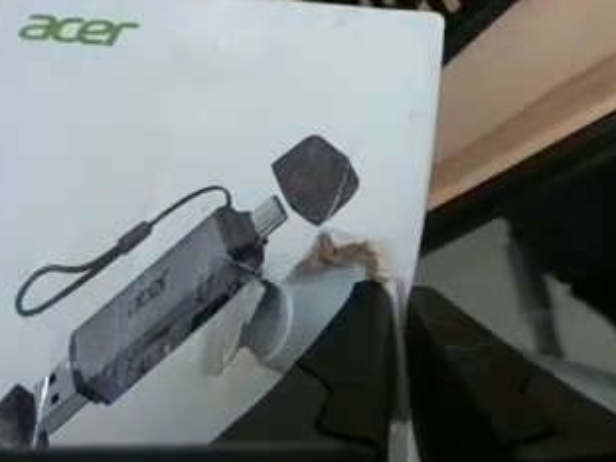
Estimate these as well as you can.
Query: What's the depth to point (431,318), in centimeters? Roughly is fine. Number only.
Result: 9
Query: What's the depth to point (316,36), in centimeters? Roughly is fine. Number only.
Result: 11
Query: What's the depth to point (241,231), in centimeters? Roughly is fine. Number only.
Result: 11
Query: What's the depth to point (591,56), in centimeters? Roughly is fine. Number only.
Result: 22
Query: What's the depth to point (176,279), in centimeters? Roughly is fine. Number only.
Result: 11
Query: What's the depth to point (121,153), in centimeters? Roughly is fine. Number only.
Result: 11
